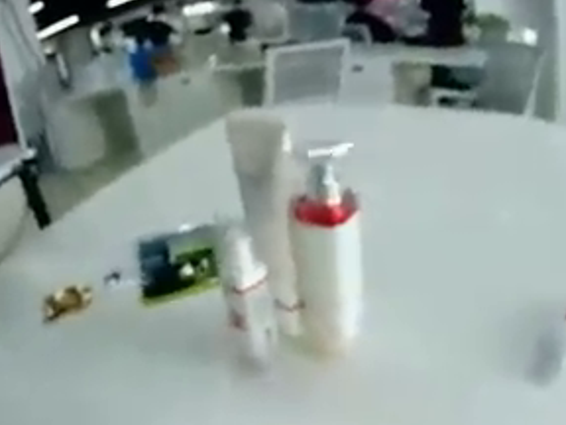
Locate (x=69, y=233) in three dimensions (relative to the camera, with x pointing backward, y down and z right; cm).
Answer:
(-62.8, 2.5, -35.1)

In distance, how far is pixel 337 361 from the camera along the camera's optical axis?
0.32 meters

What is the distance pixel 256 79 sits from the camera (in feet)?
8.75

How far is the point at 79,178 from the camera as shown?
11.236 ft

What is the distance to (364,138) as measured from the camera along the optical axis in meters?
0.83

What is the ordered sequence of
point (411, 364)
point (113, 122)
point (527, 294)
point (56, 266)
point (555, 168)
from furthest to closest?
point (113, 122) → point (555, 168) → point (56, 266) → point (527, 294) → point (411, 364)

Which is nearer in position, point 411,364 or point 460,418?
point 460,418

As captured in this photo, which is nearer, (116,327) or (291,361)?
(291,361)

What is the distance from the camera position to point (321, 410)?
275 millimetres

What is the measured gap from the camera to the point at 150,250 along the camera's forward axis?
0.52 m

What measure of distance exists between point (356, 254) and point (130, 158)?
11.835 feet

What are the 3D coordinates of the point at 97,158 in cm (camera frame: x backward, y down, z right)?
(-364.2, -56.3, -171.1)

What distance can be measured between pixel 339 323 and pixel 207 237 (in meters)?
0.27

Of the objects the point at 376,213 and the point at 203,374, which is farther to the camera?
the point at 376,213

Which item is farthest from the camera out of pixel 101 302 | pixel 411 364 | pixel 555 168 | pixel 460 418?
pixel 555 168

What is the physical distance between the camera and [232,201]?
629 mm

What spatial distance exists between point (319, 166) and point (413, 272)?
0.668ft

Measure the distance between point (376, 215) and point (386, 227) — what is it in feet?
0.11

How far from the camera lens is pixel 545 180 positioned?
1.956 feet

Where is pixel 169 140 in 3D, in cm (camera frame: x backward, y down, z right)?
(-296.4, -54.5, -80.7)

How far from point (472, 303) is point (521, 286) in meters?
0.07

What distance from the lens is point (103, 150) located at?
3.62 m

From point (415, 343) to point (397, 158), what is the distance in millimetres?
450
